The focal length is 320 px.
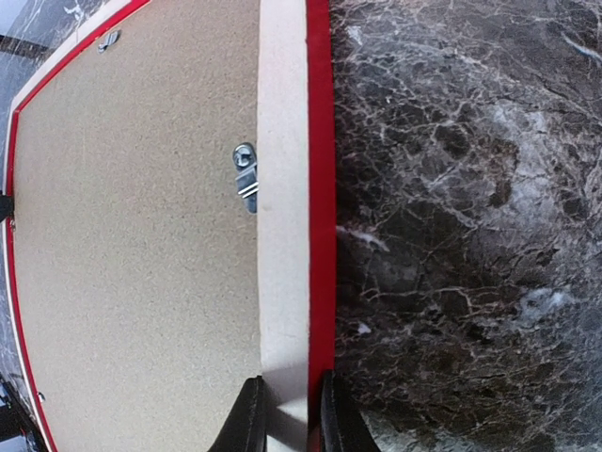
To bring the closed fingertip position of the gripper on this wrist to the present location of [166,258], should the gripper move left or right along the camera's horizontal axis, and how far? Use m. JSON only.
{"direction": "left", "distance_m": 0.050}

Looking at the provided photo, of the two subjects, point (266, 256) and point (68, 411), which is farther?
point (68, 411)

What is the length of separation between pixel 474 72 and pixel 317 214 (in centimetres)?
6.3

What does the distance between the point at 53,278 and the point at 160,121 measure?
0.153 m

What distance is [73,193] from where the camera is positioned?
16.1 centimetres

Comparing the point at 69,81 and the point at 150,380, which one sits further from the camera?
the point at 69,81

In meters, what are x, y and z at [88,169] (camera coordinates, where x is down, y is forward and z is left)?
(-0.031, 0.150, 0.112)

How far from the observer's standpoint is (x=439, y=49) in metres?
0.081

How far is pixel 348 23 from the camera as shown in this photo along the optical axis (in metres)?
0.094

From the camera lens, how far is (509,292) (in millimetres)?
75

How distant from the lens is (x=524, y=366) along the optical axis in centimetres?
7.2

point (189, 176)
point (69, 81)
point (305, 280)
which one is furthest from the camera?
point (69, 81)

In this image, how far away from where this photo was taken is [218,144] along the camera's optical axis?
0.348 feet

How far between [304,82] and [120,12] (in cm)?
13.8

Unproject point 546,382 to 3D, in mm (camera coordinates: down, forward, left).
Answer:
(47, 68, -76)

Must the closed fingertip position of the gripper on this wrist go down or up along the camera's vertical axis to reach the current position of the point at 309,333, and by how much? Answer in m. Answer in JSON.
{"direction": "up", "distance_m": 0.024}

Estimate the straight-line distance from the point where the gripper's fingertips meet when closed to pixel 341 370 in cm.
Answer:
1.7

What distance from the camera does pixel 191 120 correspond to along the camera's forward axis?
112 millimetres

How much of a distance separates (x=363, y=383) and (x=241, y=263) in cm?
5.7

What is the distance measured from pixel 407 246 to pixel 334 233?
0.072 feet

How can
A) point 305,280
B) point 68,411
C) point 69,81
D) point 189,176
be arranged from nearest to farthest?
point 305,280, point 189,176, point 69,81, point 68,411

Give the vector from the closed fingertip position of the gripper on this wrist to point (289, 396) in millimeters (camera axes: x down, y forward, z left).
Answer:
(-3, -9, 1)

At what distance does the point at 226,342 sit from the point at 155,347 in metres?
0.043

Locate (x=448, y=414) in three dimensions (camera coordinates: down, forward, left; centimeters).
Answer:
(6.0, 8.2, -4.9)

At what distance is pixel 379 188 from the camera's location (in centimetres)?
9.2

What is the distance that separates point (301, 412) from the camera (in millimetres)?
83

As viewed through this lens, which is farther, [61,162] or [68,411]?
[68,411]
